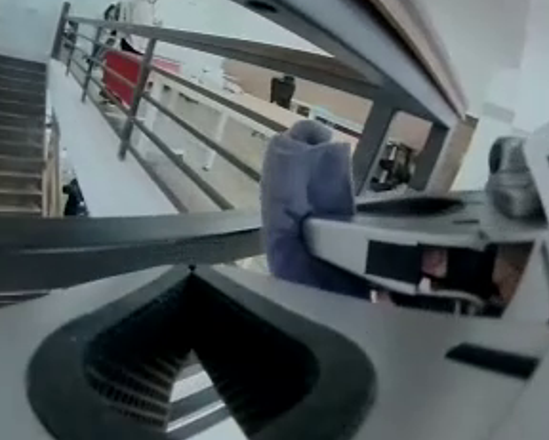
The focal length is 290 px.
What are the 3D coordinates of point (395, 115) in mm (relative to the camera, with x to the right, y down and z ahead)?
(306, -236, 683)

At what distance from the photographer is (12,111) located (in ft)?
9.979

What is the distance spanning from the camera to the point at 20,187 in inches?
118.59

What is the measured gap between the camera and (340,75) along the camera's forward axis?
724 mm

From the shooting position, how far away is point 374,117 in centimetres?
70.2

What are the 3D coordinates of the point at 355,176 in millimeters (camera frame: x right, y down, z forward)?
(208, -104, 756)

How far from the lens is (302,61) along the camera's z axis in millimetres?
788

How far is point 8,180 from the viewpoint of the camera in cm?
289.9

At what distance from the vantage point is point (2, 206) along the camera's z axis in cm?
279.5

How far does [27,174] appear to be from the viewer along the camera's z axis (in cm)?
312.8

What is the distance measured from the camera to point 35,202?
3.154 meters
